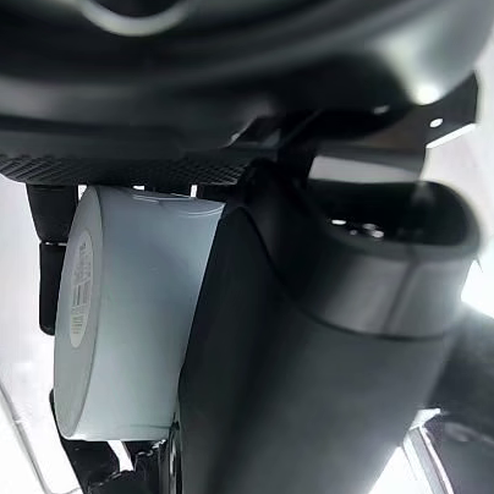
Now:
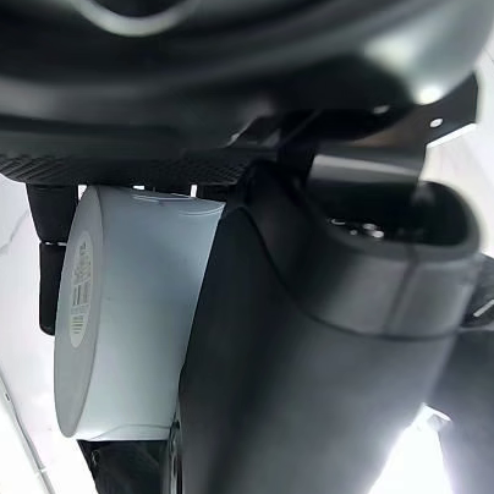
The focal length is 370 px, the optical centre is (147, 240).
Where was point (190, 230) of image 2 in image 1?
moved
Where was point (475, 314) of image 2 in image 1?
hidden
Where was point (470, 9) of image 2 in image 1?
on the gripper
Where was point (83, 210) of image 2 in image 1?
on the gripper
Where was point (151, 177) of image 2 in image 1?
on the gripper
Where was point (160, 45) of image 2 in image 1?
on the gripper
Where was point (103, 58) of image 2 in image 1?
on the gripper
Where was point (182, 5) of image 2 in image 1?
on the gripper
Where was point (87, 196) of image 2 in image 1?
on the gripper
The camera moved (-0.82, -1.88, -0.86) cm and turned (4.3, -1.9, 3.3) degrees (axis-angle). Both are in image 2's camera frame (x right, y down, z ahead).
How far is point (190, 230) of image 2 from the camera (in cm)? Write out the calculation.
Match in image 1: it moved, so can't triangulate
Depth ~ 9.5 cm
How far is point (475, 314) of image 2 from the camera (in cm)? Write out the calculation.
Match in image 1: hidden, so can't triangulate
Depth ~ 20.6 cm
